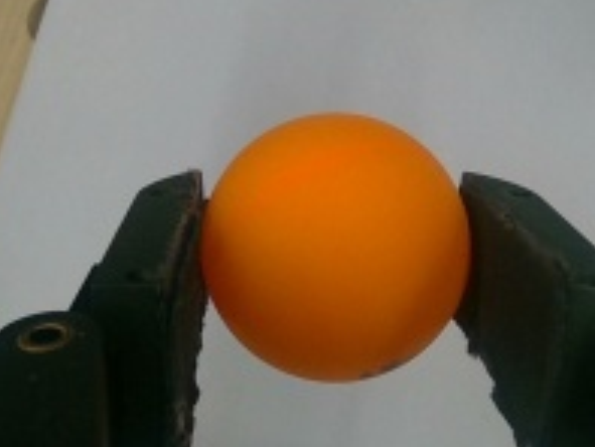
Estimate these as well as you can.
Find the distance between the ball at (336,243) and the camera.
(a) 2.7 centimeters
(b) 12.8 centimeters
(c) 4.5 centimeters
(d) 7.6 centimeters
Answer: (d) 7.6 centimeters
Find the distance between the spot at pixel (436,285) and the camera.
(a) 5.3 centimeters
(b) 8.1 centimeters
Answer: (b) 8.1 centimeters
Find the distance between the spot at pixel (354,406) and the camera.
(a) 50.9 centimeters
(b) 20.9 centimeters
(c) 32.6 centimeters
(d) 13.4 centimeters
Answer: (c) 32.6 centimeters
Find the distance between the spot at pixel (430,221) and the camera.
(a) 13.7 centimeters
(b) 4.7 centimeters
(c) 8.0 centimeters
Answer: (c) 8.0 centimeters
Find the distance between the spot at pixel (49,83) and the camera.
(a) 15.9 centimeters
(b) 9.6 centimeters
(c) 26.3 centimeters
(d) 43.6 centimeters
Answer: (d) 43.6 centimeters
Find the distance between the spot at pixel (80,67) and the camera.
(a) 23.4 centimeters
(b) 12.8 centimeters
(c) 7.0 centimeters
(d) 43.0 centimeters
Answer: (d) 43.0 centimeters
